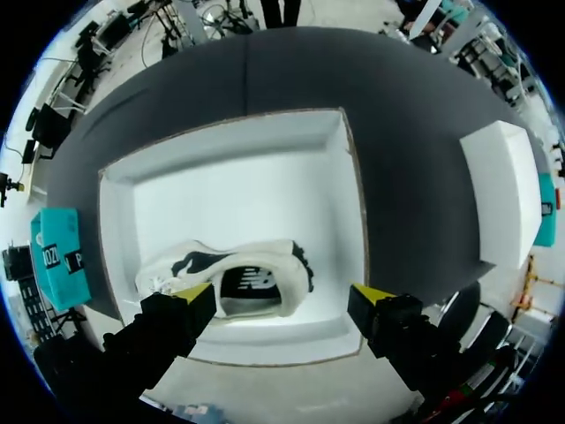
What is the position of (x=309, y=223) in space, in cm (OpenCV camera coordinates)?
(3.7, 0.8, 27.1)

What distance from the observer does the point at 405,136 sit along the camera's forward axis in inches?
10.61

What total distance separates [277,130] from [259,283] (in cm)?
19.4

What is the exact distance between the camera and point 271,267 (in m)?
0.19

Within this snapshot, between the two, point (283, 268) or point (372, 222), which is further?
point (372, 222)

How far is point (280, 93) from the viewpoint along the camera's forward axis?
27.8cm

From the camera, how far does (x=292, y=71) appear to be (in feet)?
0.91

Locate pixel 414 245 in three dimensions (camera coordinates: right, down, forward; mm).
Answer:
(229, 49, 268)

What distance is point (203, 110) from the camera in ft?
0.93

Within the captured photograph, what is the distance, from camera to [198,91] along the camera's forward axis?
0.931 ft

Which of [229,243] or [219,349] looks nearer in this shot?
[219,349]

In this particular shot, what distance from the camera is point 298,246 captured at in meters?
0.27

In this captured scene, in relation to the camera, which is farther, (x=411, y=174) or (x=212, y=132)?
(x=411, y=174)

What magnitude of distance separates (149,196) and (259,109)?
25.7cm

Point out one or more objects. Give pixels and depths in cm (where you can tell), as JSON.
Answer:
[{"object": "white shoebox", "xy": [229, 132], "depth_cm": 19.5}, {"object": "sneaker", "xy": [225, 283]}]

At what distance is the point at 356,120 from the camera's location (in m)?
0.27

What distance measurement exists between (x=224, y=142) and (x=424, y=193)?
0.34m

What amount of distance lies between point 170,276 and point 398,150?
0.41 m
